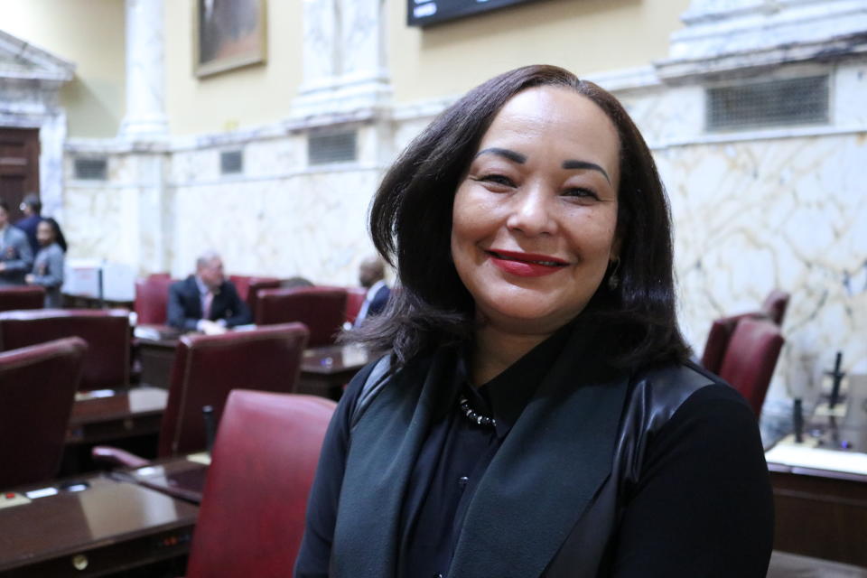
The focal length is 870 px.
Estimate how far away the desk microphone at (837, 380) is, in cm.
349.8
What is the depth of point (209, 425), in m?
2.545
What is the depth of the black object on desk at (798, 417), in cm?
267.1
